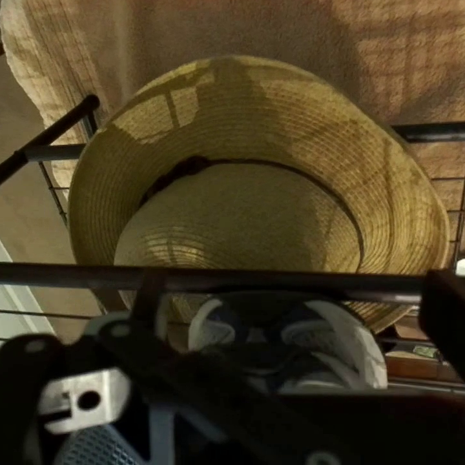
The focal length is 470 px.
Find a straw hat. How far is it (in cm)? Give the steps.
Location: (240, 175)
Endpoints: (81, 157), (420, 168)
Apparent span = √((420 - 81)² + (168 - 157)²) = 339 px
Real span ≈ 26.0 cm
Depth = focal length × real span / apparent span = 470 × 26.0 / 339 = 36.0 cm
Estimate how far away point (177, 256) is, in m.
0.326
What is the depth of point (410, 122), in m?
0.472
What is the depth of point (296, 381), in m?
0.164
